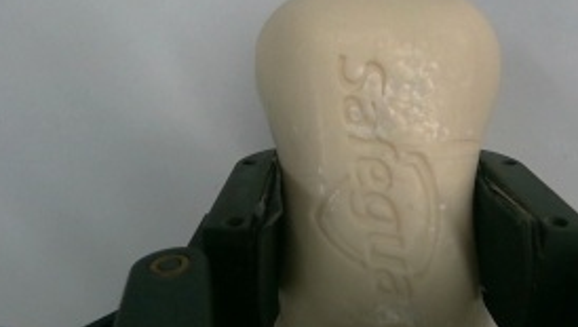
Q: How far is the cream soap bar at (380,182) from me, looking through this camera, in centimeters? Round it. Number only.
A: 8
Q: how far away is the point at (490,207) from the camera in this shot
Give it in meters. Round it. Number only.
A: 0.08
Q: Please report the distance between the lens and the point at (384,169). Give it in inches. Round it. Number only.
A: 3
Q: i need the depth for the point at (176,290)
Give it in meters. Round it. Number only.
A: 0.06
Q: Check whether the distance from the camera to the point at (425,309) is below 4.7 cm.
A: no
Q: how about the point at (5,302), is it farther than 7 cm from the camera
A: yes
